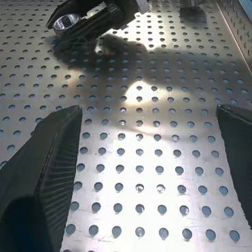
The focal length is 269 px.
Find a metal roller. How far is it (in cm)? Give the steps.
Location: (64, 22)
Edge pixels: (54, 31), (75, 13)
Span in the image = √((75 - 54)² + (31 - 13)²) = 28 px
Actual span ≈ 3.2 cm
Distance from the camera = focal length × actual span / span in the image = 269 × 3.2 / 28 = 30.7 cm
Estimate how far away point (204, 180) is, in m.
0.192
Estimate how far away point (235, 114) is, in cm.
9.0
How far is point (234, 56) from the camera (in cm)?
30.4
